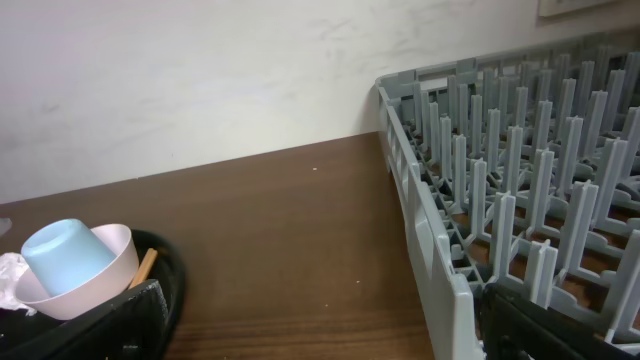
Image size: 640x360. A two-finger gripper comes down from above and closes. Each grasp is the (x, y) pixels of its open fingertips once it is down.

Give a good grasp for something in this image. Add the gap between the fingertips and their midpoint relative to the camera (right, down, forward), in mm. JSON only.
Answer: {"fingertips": [[515, 274], [565, 282]], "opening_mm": 27, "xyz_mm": [146, 65, 210]}

